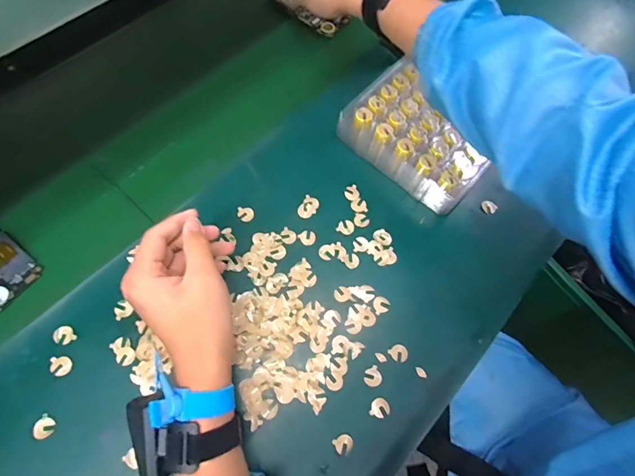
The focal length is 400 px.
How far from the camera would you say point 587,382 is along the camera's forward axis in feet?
2.248

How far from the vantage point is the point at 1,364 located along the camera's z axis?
0.365 metres

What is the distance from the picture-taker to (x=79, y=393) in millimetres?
372

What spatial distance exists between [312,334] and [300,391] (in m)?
0.056

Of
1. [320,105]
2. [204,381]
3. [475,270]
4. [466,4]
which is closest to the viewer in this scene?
[204,381]

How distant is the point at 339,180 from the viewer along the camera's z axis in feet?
1.600

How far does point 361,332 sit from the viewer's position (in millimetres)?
415

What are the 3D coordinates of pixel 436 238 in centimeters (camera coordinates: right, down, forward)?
(14.1, 0.0, 47.3)

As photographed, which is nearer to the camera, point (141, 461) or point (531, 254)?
point (141, 461)

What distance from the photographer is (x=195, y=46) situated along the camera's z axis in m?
0.749

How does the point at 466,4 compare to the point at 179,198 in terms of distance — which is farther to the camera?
the point at 179,198

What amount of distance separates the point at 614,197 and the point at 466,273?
209mm

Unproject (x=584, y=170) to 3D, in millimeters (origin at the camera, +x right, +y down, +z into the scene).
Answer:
(184, -47, 275)

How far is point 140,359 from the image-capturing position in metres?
0.384

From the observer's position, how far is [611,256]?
27.7 cm

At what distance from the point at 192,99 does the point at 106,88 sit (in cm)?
28.9

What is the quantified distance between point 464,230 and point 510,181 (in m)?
0.137

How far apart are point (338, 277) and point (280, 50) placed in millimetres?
357

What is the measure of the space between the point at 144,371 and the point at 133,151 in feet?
0.917

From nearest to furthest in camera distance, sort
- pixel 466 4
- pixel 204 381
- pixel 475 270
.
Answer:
pixel 204 381 < pixel 466 4 < pixel 475 270

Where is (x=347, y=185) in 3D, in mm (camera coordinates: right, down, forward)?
(36, -63, 485)

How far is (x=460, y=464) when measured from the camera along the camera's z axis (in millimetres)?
473

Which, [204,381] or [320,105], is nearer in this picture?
[204,381]
